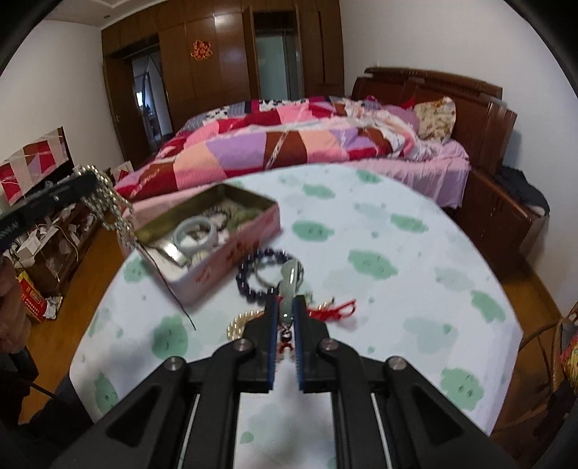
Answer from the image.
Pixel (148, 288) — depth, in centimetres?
26.4 cm
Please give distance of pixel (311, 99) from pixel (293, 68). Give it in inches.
61.0 in
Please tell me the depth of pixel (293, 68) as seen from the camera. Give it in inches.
103.8 in
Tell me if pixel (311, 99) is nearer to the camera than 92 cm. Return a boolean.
false
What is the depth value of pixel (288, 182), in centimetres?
46.0 cm
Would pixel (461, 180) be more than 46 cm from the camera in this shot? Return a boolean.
true
